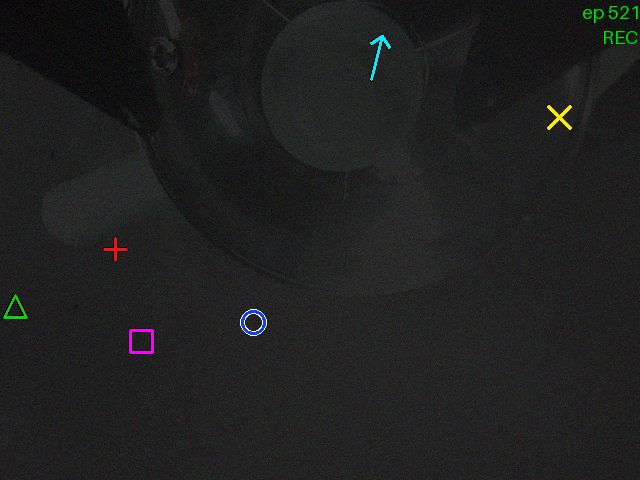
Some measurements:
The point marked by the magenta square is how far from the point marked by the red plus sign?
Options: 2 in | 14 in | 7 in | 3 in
3 in
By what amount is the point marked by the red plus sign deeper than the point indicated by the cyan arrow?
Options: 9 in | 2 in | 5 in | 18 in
9 in
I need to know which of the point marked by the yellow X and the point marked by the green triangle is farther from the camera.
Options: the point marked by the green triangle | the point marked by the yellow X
the point marked by the green triangle
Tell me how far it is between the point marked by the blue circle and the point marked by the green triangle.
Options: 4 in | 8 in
8 in
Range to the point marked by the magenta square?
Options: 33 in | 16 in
16 in
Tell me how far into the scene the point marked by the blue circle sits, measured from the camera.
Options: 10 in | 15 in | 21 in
15 in
